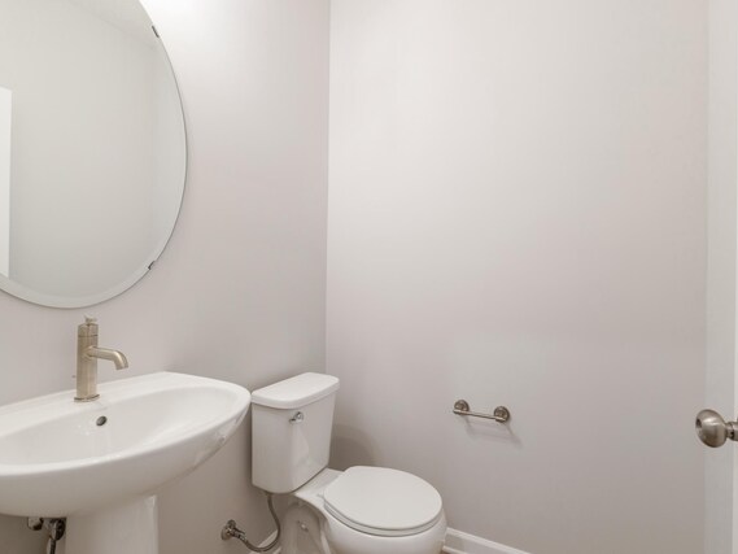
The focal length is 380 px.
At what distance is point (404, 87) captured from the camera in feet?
5.61

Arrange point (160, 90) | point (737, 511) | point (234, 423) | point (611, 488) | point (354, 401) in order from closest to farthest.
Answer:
1. point (737, 511)
2. point (234, 423)
3. point (160, 90)
4. point (611, 488)
5. point (354, 401)

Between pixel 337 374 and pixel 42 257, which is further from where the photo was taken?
pixel 337 374

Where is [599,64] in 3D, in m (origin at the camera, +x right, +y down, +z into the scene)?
(0.84, -0.77, 1.37)

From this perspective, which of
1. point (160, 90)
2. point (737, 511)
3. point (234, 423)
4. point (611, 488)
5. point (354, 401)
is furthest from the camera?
point (354, 401)

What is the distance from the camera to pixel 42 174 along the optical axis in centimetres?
88

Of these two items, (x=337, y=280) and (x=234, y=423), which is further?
(x=337, y=280)

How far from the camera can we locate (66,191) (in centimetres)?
93

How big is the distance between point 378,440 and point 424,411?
0.94ft

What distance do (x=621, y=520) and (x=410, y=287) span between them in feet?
3.75

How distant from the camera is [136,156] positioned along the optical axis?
1.08m

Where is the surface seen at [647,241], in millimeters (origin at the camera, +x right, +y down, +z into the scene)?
(967, -121, 1307)

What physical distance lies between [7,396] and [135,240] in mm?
454

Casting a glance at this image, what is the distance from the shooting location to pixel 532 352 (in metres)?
1.48

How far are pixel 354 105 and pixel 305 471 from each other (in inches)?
63.4

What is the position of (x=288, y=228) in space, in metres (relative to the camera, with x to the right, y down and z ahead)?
(-0.34, -0.20, 1.62)

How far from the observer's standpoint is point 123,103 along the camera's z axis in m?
1.04

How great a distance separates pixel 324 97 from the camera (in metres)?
1.87

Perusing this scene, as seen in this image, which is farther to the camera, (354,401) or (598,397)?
(354,401)

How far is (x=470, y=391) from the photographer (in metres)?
1.58

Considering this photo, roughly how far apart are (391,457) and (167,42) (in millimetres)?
1792

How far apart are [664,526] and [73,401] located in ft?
5.95

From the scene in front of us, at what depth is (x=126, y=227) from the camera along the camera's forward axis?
3.44 feet
